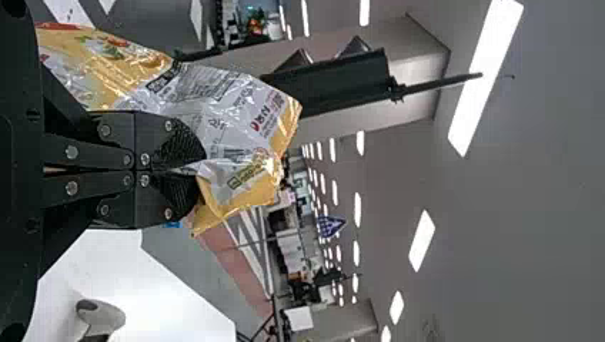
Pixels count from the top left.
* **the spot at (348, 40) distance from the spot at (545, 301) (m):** 2.55
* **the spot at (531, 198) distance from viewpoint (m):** 2.02
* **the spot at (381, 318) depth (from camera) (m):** 7.55
